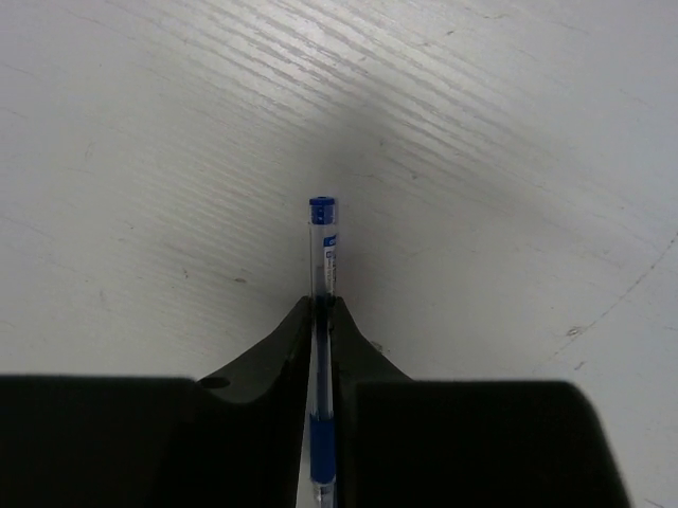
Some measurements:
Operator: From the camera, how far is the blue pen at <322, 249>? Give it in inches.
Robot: 5.5 in
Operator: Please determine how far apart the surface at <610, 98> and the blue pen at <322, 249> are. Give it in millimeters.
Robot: 101 mm
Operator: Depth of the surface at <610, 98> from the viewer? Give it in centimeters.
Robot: 12.6 cm
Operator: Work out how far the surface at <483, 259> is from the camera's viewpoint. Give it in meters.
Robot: 0.144 m
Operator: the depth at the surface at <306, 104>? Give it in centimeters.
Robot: 12.9 cm
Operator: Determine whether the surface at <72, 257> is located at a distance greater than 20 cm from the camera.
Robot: no
